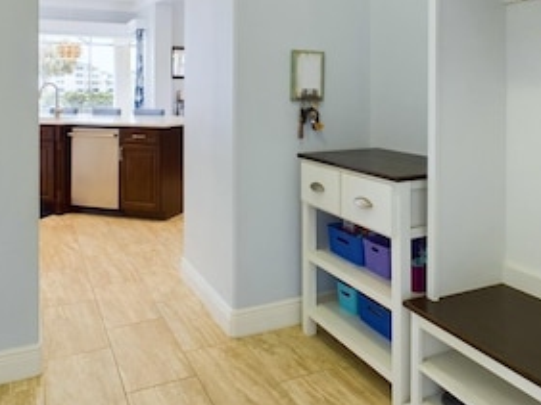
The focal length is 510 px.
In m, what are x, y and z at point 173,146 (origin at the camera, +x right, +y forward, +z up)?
(-0.85, 4.45, 0.52)

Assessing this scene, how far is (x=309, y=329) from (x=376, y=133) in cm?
96

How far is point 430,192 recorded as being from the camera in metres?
1.68

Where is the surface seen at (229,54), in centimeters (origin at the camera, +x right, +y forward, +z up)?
(-19, 224, 68)

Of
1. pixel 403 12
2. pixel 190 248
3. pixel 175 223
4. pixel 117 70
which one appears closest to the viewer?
pixel 403 12

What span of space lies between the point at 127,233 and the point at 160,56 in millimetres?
4496

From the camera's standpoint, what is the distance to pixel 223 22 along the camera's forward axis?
2271 mm

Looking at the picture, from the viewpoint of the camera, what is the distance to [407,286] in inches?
71.7

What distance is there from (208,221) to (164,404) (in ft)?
3.10

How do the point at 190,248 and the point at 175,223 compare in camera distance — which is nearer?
the point at 190,248

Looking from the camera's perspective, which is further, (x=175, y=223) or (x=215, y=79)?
(x=175, y=223)

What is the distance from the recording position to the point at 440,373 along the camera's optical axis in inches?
68.4

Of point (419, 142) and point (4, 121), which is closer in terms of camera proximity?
point (4, 121)

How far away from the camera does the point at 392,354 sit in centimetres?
191

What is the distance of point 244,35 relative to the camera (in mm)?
2192

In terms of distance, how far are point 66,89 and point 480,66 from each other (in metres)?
8.25

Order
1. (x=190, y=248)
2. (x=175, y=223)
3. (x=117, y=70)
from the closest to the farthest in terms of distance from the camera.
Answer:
1. (x=190, y=248)
2. (x=175, y=223)
3. (x=117, y=70)

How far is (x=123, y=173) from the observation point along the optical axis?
4.45 metres

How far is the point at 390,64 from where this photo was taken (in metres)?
2.34

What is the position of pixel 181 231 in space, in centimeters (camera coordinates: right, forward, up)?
(-70, 409, -19)

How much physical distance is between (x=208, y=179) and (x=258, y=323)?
73 centimetres

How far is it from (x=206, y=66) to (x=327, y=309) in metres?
1.30

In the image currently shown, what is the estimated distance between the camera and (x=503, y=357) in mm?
1430
